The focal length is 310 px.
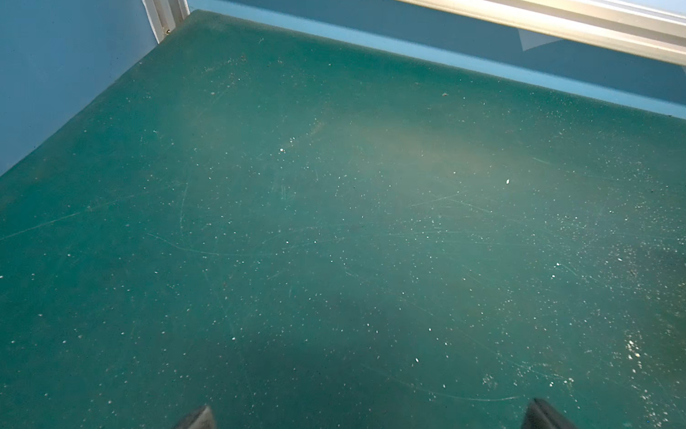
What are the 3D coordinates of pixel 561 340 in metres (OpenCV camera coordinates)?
(0.134, 0.072, 0.174)

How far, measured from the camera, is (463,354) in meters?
0.165

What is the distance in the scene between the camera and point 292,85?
0.312 m

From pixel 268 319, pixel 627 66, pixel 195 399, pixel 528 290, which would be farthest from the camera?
pixel 627 66

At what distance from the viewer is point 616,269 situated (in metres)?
0.210

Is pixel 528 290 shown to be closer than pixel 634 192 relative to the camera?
Yes

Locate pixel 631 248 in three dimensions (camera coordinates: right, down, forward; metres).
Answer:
(0.226, 0.025, 0.223)

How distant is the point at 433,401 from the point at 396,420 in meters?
0.021

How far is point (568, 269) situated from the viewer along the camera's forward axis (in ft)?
0.677

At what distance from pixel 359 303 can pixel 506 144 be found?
0.702 feet

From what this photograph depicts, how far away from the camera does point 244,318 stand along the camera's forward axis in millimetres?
170

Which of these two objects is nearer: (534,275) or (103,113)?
(534,275)

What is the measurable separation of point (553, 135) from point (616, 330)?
0.634ft

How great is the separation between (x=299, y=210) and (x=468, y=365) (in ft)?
0.459

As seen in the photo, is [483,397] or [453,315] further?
[453,315]

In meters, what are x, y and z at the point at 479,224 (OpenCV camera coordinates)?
(0.103, 0.008, 0.225)

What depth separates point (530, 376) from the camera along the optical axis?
16.0 cm

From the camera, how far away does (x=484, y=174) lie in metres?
0.259

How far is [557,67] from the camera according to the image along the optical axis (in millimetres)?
340

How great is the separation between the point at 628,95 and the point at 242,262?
17.79 inches

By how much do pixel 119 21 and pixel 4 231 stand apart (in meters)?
0.236

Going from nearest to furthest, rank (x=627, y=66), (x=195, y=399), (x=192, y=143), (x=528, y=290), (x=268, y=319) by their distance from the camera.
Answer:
(x=195, y=399) → (x=268, y=319) → (x=528, y=290) → (x=192, y=143) → (x=627, y=66)

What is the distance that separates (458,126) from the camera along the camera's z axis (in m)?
0.296
